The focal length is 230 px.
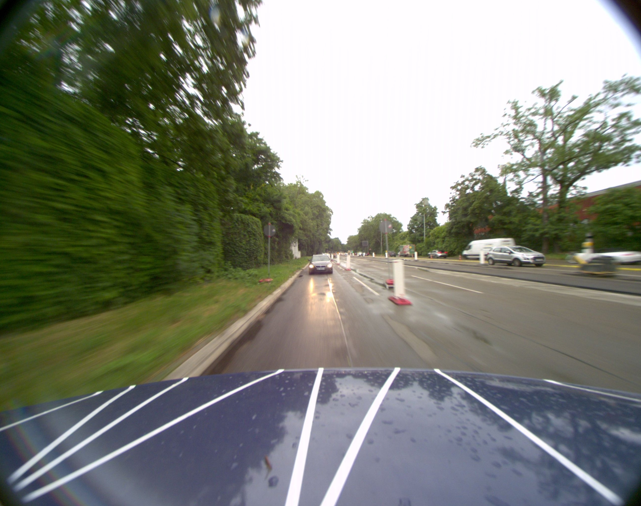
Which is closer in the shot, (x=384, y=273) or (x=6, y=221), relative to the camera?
(x=6, y=221)

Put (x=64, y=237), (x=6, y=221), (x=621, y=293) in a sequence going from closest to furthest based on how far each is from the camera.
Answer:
(x=6, y=221) → (x=64, y=237) → (x=621, y=293)

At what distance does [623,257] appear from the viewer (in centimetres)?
1529

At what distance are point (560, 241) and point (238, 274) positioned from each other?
105ft

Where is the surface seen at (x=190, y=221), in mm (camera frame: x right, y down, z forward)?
(-4090, -988, 7143)

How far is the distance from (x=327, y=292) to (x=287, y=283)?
9.59 feet

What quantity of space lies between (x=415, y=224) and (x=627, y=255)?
133 feet

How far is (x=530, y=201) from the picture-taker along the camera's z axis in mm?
27351

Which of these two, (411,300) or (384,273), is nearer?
(411,300)

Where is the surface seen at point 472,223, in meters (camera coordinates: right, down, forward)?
(24.86, -4.73, 36.80)

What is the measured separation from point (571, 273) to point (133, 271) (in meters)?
20.1

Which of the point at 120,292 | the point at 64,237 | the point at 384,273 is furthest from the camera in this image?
the point at 384,273

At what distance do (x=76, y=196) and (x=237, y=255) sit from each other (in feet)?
41.1

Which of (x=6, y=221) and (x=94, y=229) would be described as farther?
(x=94, y=229)

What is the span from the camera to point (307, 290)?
996 cm

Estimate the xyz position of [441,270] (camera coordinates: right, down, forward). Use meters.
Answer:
(9.37, 1.36, 17.49)

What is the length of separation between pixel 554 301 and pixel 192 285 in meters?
12.0

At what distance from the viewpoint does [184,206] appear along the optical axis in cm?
811

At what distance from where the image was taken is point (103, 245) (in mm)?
4766

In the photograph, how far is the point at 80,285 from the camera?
14.4 feet

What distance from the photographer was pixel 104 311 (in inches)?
198

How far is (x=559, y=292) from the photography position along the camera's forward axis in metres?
8.16

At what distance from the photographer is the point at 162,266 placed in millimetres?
6147
